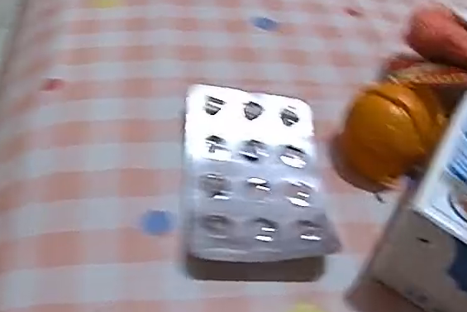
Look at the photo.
For the silver blister pack, is its width over 4 cm? Write 1 for yes and 0 for no. 1
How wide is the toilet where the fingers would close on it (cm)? Toilet not visible
